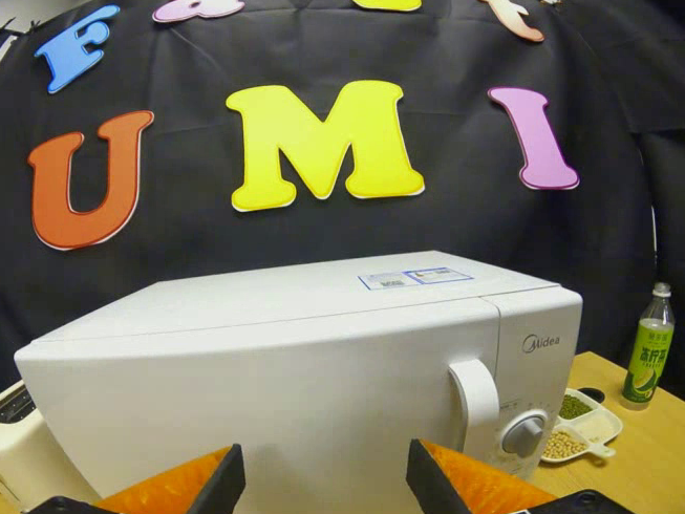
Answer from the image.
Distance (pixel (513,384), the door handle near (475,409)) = 5 cm
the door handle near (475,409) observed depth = 15 cm
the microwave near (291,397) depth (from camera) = 16 cm
